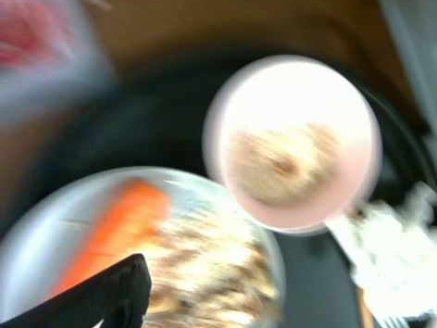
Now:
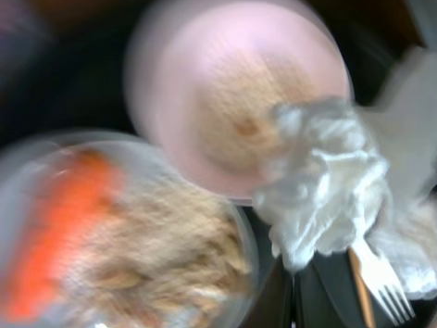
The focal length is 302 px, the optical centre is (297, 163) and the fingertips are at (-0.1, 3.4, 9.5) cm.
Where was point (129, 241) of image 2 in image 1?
[171, 269]
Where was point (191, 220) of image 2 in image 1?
[226, 247]
